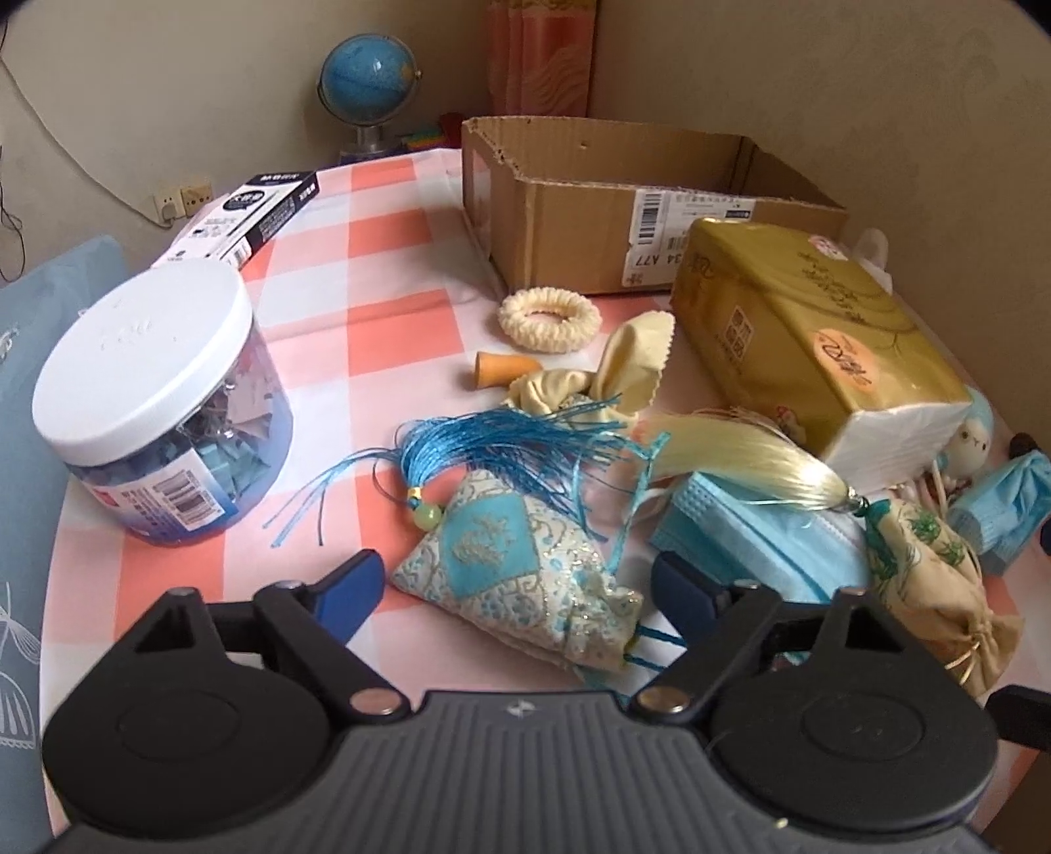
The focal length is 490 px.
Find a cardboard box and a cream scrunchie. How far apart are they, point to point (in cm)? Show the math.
Cardboard box: pixel (589, 205), depth ≈ 20.9 cm
Cream scrunchie: pixel (582, 321), depth ≈ 22.4 cm
Difference in the image plane ≈ 5.4 cm
Depth difference = 22.4 − 20.9 = 1.5 cm
Distance = √(difference in the image plane² + depth difference²) = √(5.4² + 1.5²) = 5.6 cm
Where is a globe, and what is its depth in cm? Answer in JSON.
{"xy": [370, 75], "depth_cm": 74.1}
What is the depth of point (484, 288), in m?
0.26
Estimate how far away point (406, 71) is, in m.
0.78
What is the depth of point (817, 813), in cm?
3.4
